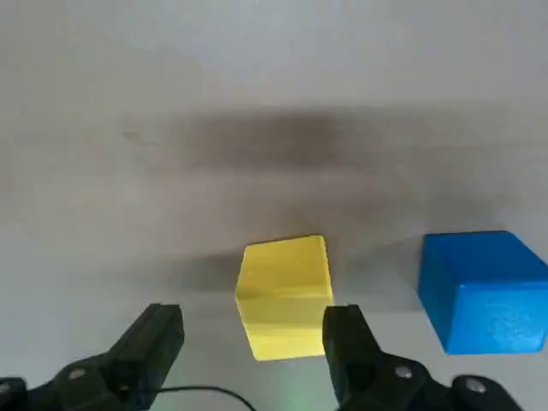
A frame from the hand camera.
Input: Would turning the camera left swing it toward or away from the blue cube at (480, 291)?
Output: Away from.
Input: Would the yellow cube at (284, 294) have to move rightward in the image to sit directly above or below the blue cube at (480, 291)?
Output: Yes.
